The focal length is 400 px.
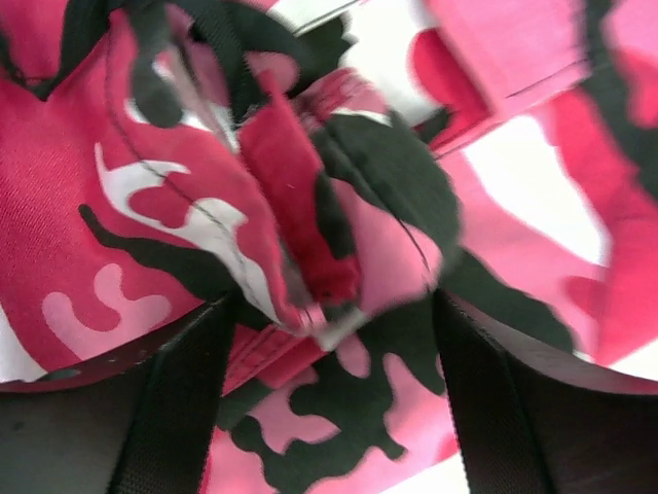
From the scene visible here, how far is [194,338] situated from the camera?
10.7 centimetres

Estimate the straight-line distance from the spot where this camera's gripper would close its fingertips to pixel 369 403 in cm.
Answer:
5.0

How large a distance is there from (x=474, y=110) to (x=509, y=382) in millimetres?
125

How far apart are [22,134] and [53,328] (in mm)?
65

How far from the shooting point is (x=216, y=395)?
4.94 inches

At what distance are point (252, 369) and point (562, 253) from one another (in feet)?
0.457

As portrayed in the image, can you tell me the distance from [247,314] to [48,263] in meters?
0.067

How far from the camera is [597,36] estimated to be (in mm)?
175

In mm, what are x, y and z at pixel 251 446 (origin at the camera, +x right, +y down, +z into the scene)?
(-34, 80, 161)

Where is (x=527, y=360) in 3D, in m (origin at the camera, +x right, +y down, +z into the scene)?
(0.040, 0.023, 0.082)

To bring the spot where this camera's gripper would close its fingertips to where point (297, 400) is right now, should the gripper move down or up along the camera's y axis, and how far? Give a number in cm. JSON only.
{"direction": "down", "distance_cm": 4.3}

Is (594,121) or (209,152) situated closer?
(209,152)

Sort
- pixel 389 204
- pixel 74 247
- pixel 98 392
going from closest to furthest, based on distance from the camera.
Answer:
pixel 98 392 < pixel 389 204 < pixel 74 247

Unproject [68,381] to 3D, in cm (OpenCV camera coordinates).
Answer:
(-4.6, 2.3, 6.9)

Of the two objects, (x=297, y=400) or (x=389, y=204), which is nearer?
(x=389, y=204)

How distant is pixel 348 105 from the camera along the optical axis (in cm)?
12.1

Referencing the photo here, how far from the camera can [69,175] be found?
0.131 m

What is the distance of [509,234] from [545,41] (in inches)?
3.24

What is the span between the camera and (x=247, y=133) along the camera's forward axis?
0.392 feet

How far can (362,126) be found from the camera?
0.381ft

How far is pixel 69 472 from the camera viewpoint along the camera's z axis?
61 mm

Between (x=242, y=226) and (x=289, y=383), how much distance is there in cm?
8.1

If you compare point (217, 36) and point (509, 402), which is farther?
point (217, 36)

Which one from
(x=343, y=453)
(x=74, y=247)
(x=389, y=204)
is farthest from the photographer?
(x=343, y=453)

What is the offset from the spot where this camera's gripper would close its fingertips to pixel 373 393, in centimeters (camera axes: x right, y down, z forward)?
(1.8, 4.1, 1.6)

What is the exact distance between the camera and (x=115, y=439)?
70 mm

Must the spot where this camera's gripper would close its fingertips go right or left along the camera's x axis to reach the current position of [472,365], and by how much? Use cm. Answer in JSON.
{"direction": "right", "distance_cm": 3.8}
